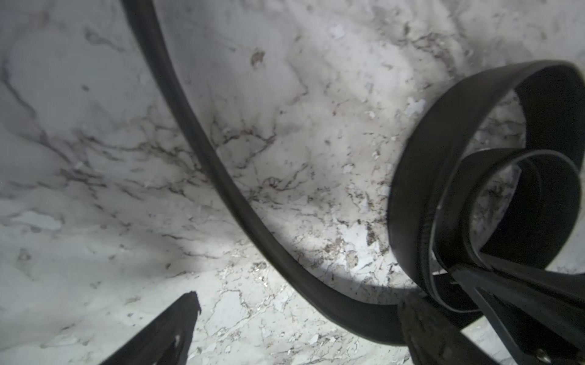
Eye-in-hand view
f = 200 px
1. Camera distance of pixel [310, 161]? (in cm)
11.8 centimeters
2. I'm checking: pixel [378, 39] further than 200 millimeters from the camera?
no
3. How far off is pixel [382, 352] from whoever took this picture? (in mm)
197 millimeters
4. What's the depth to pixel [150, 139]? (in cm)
8.9 centimeters
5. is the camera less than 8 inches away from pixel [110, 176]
yes
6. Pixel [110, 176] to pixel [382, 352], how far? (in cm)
24.9 centimeters
